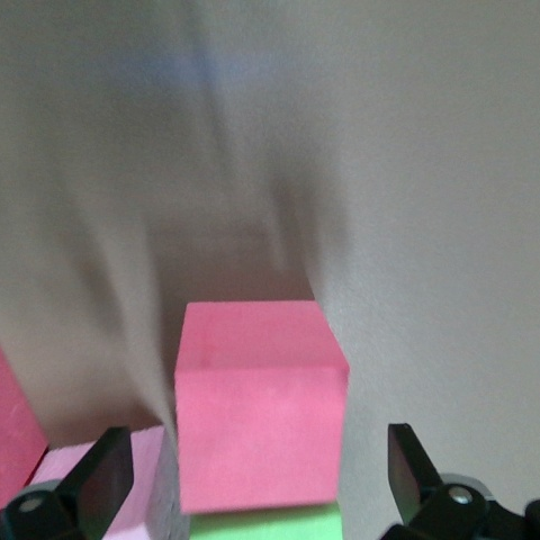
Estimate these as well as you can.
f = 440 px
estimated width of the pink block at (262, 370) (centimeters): 6
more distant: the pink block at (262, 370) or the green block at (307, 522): green block
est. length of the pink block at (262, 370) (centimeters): 8
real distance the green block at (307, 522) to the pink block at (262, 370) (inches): 3
